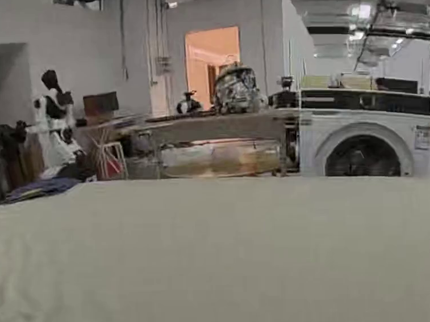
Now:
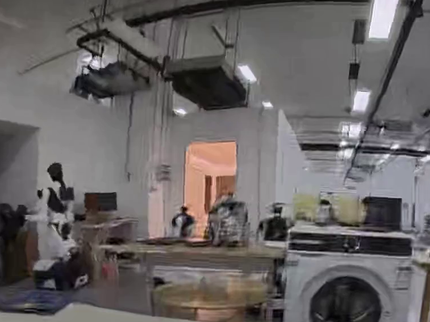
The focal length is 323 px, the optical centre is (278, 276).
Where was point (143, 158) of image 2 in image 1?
[140, 54]
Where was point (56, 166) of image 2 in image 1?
[50, 73]
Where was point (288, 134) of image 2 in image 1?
[293, 16]
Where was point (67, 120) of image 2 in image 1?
[55, 31]
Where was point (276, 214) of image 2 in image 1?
[285, 88]
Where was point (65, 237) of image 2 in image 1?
[68, 142]
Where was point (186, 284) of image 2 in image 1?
[196, 159]
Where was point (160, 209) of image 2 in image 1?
[163, 101]
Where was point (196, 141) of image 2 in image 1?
[194, 31]
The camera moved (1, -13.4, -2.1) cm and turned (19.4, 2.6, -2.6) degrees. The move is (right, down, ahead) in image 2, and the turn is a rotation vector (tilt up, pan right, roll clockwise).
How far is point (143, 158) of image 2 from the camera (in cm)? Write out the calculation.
Match in image 1: (140, 54)
Lens distortion: too large to triangulate
Depth ~ 575.1 cm
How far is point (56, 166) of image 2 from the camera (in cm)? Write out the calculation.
Match in image 1: (50, 73)
Lens distortion: too large to triangulate
Depth ~ 316.6 cm
